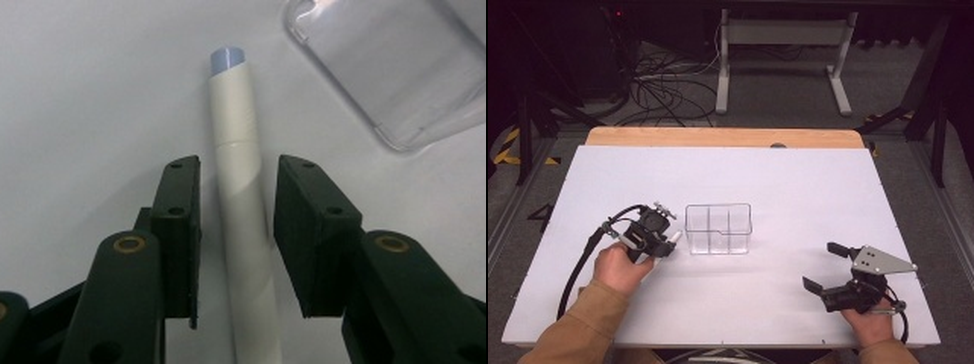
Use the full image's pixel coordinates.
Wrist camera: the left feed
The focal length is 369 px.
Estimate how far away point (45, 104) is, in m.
0.120
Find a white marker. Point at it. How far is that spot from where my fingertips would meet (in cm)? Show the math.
Where the fingertips would meet: pixel (246, 225), depth ≈ 11.2 cm
White marker: pixel (244, 256), depth ≈ 9.5 cm
Ahead = object depth − fingertip depth = 9.5 − 11.2 = -1.7 cm
Right of the fingertips ≈ -0.2 cm
Down from the fingertips ≈ 0.7 cm
Total distance = √(ahead² + right² + down²) = √((-1.7)² + (-0.2)² + 0.7²) = 1.8 cm
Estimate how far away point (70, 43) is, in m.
0.122
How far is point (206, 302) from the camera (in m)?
0.113
